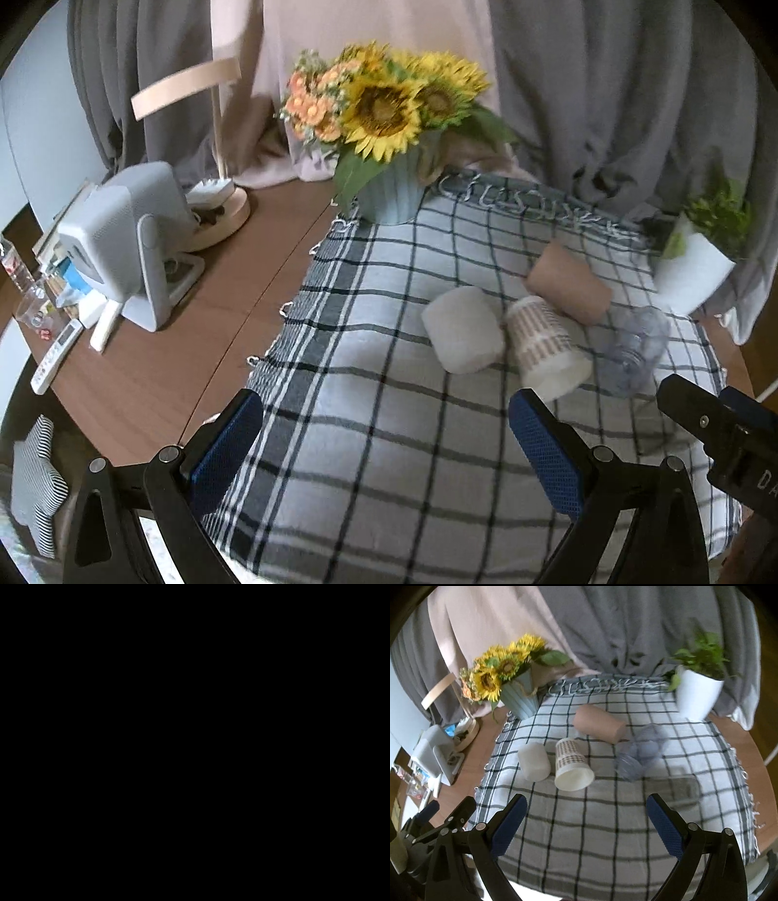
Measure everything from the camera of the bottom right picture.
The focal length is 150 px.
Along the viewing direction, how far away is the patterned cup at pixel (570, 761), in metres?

Somewhere near 0.26 m.

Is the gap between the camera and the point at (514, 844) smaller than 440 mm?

yep

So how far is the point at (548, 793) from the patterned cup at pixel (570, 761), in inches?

About 4 in.

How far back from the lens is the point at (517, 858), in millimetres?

215 mm or so.

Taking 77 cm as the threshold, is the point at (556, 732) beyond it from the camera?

nope

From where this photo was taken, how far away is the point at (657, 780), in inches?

Around 11 in.

